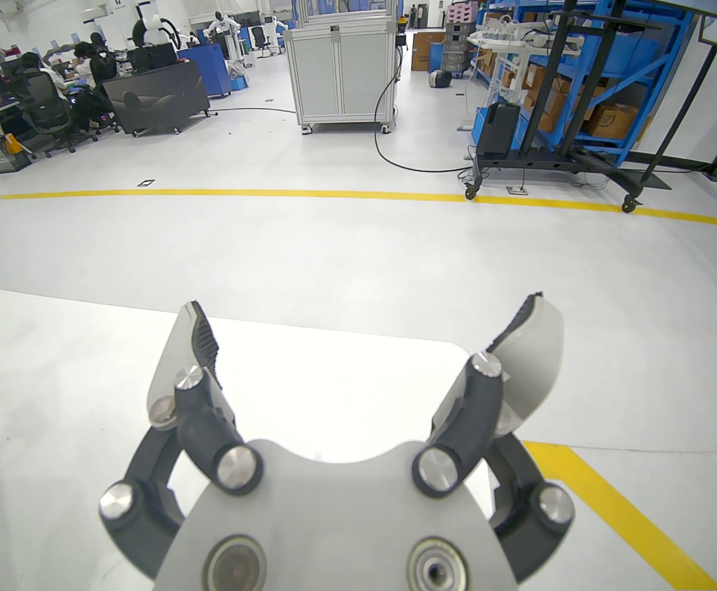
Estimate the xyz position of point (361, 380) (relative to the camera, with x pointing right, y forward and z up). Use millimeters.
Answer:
(13, 329, -116)

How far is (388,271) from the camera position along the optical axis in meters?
1.293

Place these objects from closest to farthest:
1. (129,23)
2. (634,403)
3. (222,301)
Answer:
1. (634,403)
2. (222,301)
3. (129,23)

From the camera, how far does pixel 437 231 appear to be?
148.0cm

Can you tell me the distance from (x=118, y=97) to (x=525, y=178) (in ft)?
13.331

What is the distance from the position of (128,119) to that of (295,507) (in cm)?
424.1

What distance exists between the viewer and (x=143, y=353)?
0.375 meters

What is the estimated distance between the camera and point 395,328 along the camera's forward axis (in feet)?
3.515

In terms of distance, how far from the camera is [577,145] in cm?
181.7

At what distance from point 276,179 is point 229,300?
3.942 feet

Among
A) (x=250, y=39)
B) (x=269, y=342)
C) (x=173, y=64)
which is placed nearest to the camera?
(x=269, y=342)

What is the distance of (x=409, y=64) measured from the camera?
4682 mm

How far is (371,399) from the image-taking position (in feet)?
1.031

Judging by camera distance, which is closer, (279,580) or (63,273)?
(279,580)

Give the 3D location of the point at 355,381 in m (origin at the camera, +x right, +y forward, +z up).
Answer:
(0.005, 0.330, -0.118)

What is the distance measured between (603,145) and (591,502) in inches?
97.56

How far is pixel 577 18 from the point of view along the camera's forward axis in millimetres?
1212

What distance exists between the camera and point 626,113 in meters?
1.739

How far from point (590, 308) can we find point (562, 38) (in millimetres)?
1429

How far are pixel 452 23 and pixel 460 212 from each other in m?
4.279

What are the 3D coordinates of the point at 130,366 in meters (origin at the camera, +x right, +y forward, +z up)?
(-0.308, 0.362, -0.112)

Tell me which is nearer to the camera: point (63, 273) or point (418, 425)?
point (418, 425)

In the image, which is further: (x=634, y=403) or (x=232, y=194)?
(x=232, y=194)
